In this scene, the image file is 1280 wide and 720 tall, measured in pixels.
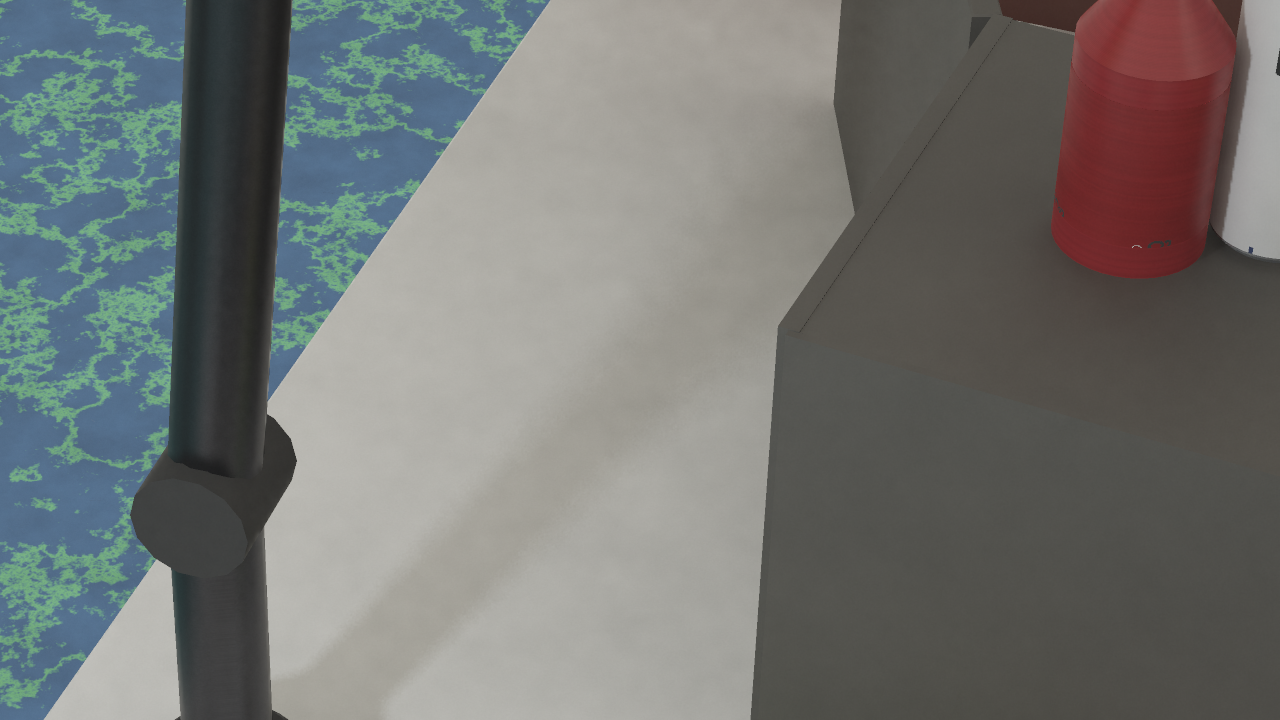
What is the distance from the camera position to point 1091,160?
139.6 centimetres

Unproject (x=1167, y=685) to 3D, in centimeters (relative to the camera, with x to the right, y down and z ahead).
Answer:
(20.9, 12.9, 140.2)

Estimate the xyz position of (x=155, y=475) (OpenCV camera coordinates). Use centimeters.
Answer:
(-20.0, 4.8, 146.1)

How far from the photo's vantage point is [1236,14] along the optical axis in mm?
2100

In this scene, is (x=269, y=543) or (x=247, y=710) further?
(x=269, y=543)

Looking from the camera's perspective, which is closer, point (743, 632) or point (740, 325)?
point (743, 632)

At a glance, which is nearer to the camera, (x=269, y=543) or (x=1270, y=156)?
(x=1270, y=156)

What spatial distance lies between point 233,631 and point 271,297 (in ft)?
0.564

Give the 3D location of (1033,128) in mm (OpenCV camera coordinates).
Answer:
(167, -98, 1503)

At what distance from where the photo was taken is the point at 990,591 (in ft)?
4.635

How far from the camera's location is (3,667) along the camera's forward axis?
111.34 inches

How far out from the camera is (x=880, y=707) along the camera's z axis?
1.473 metres

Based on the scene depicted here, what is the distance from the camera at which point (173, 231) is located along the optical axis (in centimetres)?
330.8

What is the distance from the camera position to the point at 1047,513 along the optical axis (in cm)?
137.8

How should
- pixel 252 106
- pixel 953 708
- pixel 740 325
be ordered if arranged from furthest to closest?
pixel 740 325
pixel 953 708
pixel 252 106

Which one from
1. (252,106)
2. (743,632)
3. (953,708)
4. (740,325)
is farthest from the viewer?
(740,325)

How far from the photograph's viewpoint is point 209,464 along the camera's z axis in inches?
57.24

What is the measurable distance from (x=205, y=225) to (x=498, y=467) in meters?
0.442

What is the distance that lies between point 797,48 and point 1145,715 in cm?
78.4

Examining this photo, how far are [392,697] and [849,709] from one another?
271 mm

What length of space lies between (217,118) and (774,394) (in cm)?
24.6

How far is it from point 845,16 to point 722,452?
0.320 m

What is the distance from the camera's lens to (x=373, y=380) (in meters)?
1.851
